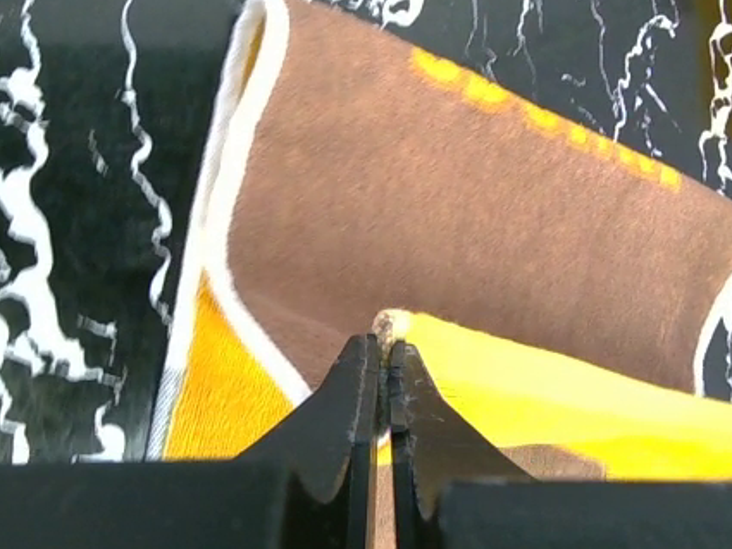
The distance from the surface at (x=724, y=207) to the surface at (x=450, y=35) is 176 millimeters.
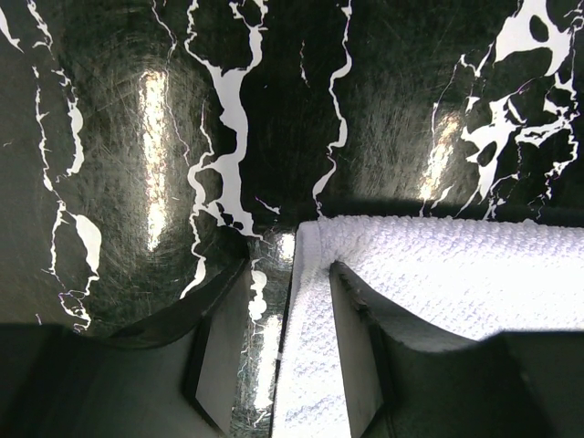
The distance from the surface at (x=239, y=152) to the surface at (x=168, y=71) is 34 millimeters.
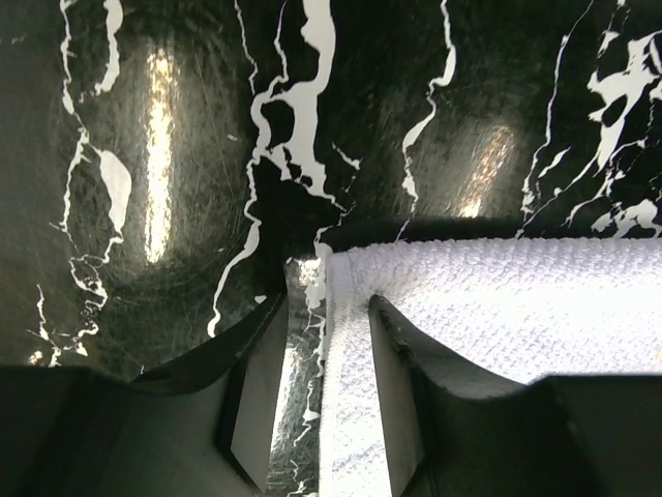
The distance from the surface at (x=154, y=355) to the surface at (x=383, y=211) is 105 millimeters.
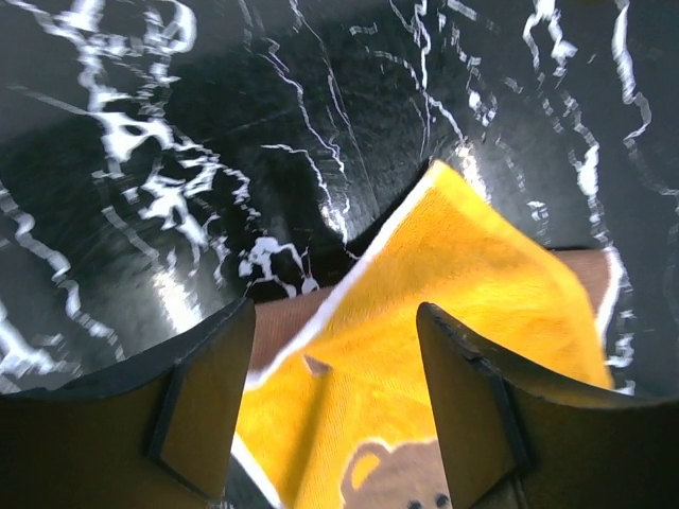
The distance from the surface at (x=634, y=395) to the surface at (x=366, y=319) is 212 millimeters.
